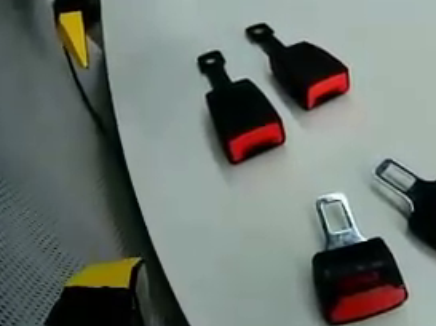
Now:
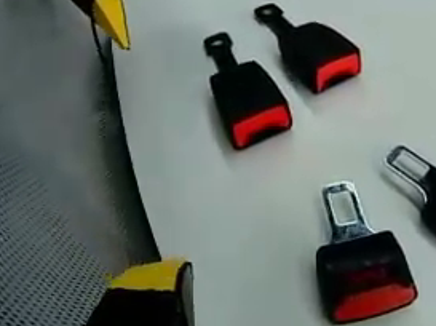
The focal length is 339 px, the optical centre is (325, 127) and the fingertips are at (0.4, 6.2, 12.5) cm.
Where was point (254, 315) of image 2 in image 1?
[253, 319]
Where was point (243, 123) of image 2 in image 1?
[238, 139]
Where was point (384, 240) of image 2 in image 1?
[375, 246]
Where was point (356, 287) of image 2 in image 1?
[350, 289]
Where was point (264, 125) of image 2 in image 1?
[258, 141]
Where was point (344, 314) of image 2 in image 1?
[339, 315]
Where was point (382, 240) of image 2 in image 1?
[373, 246]
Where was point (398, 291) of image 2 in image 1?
[390, 292]
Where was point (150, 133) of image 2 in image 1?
[148, 148]
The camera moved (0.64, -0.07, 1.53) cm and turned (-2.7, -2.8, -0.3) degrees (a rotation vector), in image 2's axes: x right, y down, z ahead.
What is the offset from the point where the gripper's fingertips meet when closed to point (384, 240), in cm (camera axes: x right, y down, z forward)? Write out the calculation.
In image 1: (375, 246)
Lens distortion: small
Corrected for the turn = (375, 246) rotated by (2.7, 2.8, 0.3) degrees = (391, 230)
Disparity in y = 230 - 240 = -10 px
Pixels from centre = 230 - 127 = 103 px
Depth = (focal length * move down - pixels from centre * move ahead) / disparity = (339 * (-0.07) - 103 * 1.53) / (-10) = (-23.73 - 157.59) / (-10) = -181.32 / (-10) = 18.1 cm
Right of the camera ≈ 3.3 cm
Down from the camera ≈ 6.4 cm
From the fingertips = (right, down, depth) - fingertips = (3.3, 6.4, 18.1) - (0.4, 6.2, 12.5) = (2.9, 0.2, 5.6) cm
Is that point where the fingertips would close? no
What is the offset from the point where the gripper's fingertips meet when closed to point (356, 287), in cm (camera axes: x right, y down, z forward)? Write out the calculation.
In image 1: (350, 289)
Lens distortion: too large to triangulate
Estimated depth ≈ 17.1 cm
Right of the camera ≈ 1.7 cm
Down from the camera ≈ 8.8 cm
From the fingertips = (right, down, depth) - fingertips = (1.7, 8.8, 17.1) - (0.4, 6.2, 12.5) = (1.3, 2.6, 4.6) cm
Is that point where the fingertips would close? no
